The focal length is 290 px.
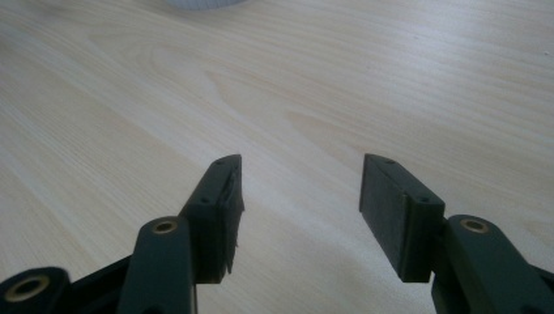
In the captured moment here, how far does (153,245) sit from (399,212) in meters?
0.061

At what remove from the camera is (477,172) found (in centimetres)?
15.6

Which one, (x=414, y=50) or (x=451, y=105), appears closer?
(x=451, y=105)

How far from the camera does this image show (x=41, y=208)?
0.188 meters

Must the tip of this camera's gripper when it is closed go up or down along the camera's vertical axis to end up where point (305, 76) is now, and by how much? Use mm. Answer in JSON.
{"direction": "up", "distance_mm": 66}

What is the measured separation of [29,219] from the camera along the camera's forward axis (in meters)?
0.185

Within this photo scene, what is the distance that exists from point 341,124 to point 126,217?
0.484ft

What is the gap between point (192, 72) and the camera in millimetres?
230

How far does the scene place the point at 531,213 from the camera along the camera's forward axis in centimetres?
14.3

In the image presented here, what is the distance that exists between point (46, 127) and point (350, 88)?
0.237 metres

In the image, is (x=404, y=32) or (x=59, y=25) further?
(x=59, y=25)

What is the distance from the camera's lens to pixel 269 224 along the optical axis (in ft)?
0.526

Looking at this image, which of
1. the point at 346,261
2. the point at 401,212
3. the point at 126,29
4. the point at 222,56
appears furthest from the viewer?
the point at 126,29

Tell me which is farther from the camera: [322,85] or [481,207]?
[322,85]

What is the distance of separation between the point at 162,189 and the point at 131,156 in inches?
1.53

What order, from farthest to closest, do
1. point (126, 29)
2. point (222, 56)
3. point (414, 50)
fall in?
1. point (126, 29)
2. point (222, 56)
3. point (414, 50)

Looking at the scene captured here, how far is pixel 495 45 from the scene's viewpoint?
0.196 m

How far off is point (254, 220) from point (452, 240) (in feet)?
0.372

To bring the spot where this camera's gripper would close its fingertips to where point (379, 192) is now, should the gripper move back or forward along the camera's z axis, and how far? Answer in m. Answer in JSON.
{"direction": "back", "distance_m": 0.024}

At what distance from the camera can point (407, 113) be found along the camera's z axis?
0.180m

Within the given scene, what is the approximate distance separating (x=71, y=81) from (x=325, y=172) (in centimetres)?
23.7

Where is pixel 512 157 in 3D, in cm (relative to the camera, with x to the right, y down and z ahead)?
(13.2, 0.0, 15.7)

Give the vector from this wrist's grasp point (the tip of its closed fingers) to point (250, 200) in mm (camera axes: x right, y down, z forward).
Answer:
(-24, 20, 56)

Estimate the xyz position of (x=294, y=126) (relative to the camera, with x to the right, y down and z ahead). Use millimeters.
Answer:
(12, -20, 189)

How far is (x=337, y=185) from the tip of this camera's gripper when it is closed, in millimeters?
60

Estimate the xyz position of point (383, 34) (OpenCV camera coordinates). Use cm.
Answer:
(8.2, -9.4, 21.7)

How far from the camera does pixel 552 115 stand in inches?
6.48
